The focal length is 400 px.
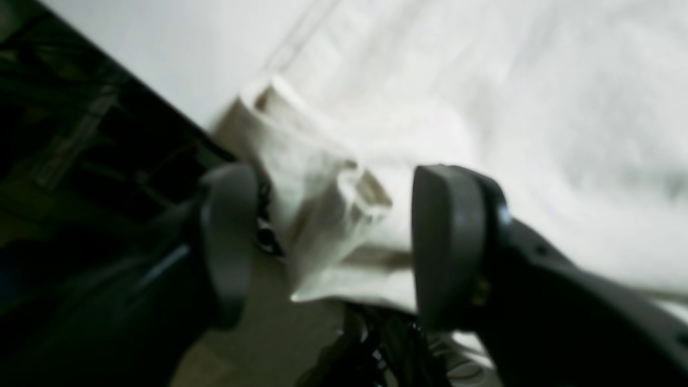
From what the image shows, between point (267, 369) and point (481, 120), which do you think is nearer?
point (481, 120)

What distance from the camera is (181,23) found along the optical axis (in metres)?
0.185

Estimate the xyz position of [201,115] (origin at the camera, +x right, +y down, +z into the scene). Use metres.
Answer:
(-0.067, -0.036, 0.187)

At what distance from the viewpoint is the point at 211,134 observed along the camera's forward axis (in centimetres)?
18.7

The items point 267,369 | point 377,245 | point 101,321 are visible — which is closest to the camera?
point 101,321

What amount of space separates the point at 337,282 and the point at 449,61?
115 millimetres

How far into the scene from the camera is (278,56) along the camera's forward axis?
18.7 centimetres

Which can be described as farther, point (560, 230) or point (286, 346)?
point (286, 346)

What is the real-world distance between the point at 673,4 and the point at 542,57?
0.070 meters

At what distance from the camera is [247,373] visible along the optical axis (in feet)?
3.458

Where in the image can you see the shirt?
(324, 201)

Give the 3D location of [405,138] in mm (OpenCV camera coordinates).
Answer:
(29, -26, 189)

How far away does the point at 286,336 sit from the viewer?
1.059 metres

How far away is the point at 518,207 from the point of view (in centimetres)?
19.3

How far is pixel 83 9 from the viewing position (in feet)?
0.601

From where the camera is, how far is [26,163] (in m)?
0.913

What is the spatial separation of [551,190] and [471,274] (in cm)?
13.4

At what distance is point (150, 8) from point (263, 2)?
0.052 metres
